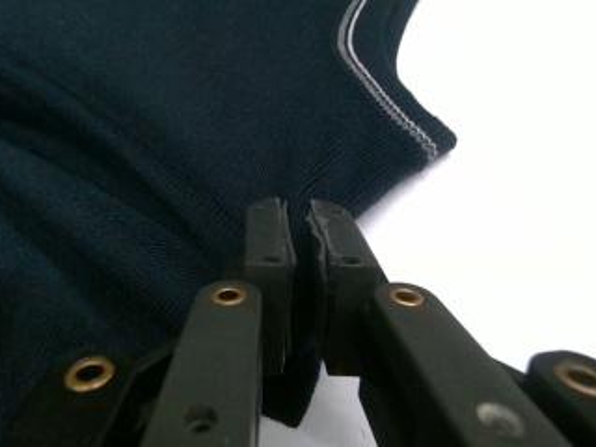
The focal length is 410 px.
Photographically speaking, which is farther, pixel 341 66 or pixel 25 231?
pixel 341 66

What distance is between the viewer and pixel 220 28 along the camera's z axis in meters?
0.20

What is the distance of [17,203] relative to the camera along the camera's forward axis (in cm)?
14.5

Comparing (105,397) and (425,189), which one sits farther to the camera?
(425,189)

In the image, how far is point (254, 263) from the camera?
0.08 meters

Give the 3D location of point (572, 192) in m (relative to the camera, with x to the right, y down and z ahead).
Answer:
(0.115, -0.013, 0.180)

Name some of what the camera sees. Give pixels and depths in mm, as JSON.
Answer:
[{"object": "fabric", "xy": [101, 140], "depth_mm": 161}]

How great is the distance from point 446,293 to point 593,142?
111 mm

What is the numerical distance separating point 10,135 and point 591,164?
0.842 ft

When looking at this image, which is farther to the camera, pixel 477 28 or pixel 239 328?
pixel 477 28

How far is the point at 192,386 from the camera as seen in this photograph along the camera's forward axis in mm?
53

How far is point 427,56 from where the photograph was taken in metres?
0.22

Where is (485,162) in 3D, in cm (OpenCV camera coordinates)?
(8.1, -2.7, 18.5)

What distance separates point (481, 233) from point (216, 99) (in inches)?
4.89

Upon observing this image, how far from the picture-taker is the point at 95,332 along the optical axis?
0.12 metres

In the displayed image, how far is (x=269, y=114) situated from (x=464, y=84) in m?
0.10

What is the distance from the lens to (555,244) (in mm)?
167

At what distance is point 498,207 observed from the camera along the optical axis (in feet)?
0.57
